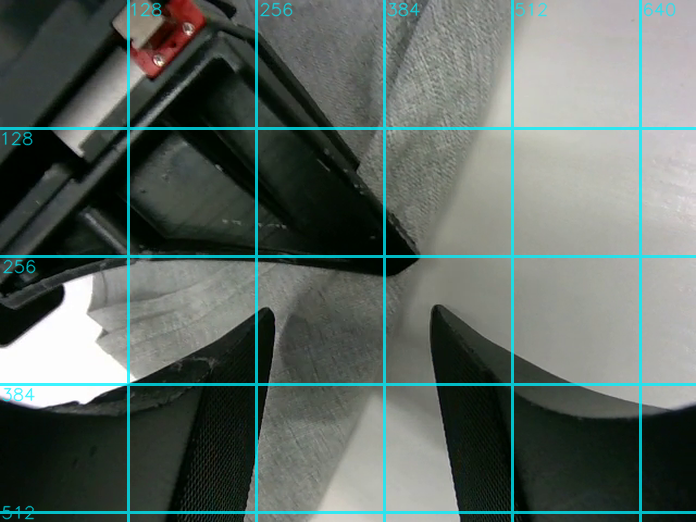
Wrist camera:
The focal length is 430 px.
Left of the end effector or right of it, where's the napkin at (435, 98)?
right
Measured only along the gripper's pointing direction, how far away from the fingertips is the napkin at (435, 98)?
49 mm
